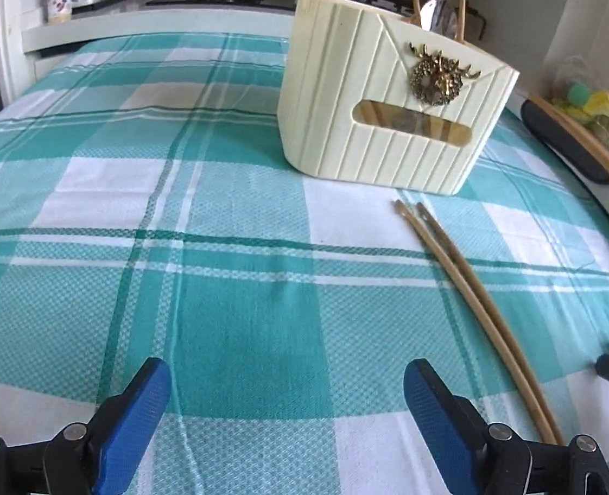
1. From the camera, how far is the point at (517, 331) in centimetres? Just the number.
18.1
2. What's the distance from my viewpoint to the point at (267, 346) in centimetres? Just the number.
14.4
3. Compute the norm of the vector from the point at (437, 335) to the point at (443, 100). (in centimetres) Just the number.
15.1
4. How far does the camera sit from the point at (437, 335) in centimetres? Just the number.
16.6
